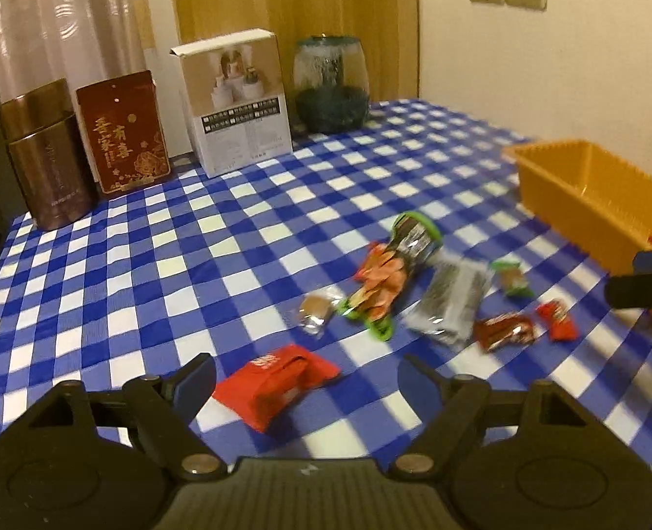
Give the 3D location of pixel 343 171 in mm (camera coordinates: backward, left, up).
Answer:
(-463, -23, 122)

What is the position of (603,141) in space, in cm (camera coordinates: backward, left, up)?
(-43.3, -44.9, 19.9)

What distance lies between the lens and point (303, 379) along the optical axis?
0.212 meters

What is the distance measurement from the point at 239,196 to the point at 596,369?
40.8 cm

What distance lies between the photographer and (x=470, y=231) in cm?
34.8

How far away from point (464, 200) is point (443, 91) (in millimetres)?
440

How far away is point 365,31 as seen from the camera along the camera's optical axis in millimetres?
611

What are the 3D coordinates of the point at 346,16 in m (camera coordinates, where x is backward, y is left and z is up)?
(-0.573, -0.044, 0.469)

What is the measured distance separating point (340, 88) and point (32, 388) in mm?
559

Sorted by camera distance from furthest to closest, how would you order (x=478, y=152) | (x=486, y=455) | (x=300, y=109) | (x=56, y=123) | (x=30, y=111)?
(x=300, y=109) > (x=478, y=152) > (x=56, y=123) > (x=30, y=111) > (x=486, y=455)

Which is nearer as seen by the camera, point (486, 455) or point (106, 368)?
point (486, 455)

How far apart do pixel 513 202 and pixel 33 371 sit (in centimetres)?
51.9

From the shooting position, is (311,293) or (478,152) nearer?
(311,293)

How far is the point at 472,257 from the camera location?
314 millimetres

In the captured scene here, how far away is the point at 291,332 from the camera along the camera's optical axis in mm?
260

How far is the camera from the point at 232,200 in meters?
0.419

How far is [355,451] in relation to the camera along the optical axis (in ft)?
0.612

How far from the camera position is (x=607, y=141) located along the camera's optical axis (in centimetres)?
42.7

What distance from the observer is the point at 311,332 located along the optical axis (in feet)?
0.845

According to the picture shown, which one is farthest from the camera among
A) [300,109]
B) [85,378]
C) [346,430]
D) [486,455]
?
[300,109]

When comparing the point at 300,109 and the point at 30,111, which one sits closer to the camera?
the point at 30,111

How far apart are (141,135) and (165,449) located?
1.546ft

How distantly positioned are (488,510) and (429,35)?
2.733 feet
